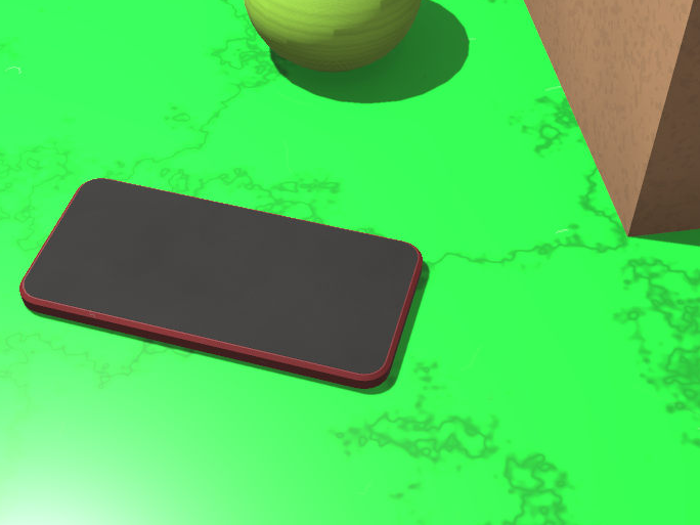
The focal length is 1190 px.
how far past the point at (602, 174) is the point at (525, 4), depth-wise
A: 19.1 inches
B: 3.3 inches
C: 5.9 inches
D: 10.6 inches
B
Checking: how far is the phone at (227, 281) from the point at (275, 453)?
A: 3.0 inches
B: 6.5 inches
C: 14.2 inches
A
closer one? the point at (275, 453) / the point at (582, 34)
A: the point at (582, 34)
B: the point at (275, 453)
B
